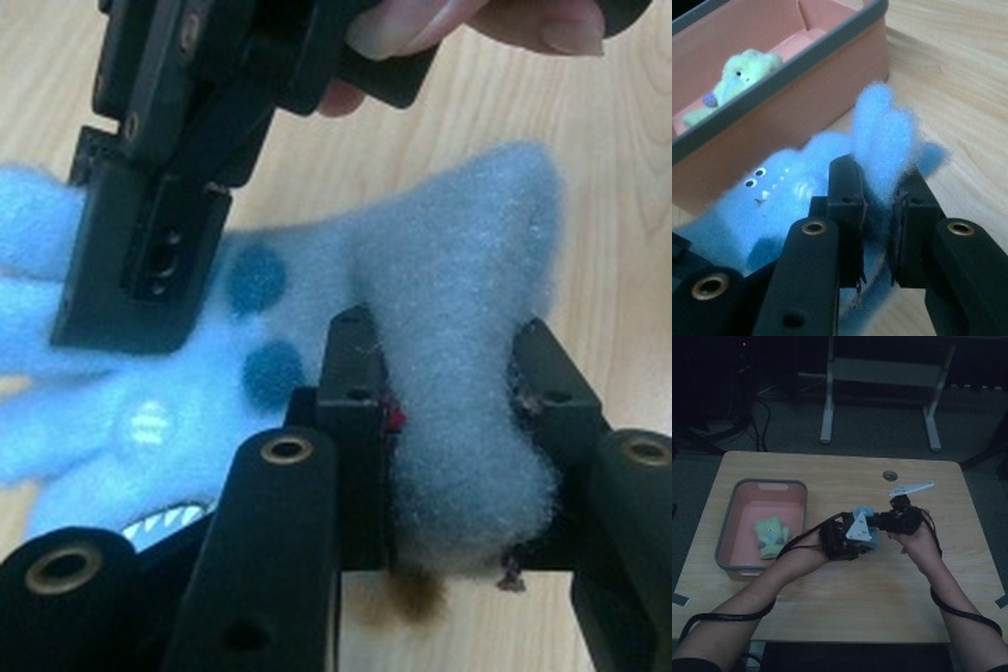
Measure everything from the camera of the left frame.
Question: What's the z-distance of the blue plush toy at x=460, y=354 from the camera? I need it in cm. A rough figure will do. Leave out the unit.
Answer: 8

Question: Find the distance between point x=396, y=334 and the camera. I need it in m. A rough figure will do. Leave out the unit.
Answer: 0.09

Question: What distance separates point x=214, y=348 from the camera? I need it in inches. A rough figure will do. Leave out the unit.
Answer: 4

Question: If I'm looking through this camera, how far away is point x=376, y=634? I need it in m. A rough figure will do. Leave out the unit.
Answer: 0.20

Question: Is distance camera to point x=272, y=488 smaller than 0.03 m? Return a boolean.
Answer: false

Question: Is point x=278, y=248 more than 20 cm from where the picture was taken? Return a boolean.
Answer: false

